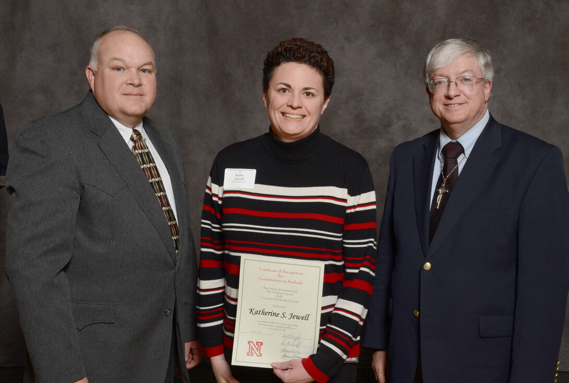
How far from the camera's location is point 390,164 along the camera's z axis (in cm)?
219

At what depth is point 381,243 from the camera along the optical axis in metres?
2.18

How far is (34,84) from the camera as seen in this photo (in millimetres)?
4613

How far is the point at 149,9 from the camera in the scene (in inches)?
180

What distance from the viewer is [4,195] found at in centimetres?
455

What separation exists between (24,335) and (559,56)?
470 cm

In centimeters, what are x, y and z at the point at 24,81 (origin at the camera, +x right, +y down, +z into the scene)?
(-239, -101, 460)

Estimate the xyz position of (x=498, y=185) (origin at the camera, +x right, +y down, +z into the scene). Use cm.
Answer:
(78, -2, 183)

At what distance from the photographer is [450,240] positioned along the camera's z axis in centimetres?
186

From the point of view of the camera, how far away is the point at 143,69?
2035 mm

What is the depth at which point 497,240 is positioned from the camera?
180cm

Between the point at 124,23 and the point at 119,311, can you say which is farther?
the point at 124,23

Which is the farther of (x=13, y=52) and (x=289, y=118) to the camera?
(x=13, y=52)

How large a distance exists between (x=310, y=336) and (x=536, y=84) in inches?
152

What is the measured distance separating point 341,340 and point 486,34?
3768 millimetres

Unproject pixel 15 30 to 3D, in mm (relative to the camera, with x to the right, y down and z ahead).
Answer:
(-2431, -1455, 4523)

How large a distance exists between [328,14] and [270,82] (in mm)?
3007

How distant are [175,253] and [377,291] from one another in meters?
0.86

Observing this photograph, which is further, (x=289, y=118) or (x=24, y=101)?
(x=24, y=101)

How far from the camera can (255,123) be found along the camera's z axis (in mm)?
4699

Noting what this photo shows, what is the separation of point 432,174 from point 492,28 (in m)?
3.15
